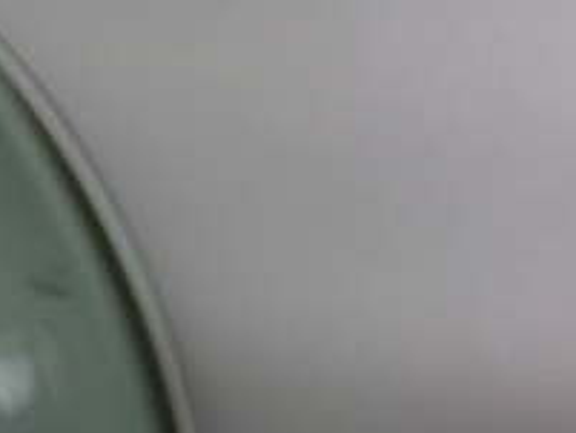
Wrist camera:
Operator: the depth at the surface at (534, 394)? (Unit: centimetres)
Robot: 14.4 centimetres
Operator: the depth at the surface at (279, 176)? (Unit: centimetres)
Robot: 14.7 centimetres
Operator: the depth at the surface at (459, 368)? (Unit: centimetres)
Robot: 14.5 centimetres
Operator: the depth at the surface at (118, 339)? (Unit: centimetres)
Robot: 14.5 centimetres
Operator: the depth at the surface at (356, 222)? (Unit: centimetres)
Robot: 14.6 centimetres
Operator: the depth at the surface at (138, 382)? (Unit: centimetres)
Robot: 14.5 centimetres
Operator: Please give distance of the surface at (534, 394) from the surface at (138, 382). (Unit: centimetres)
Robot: 4.2 centimetres
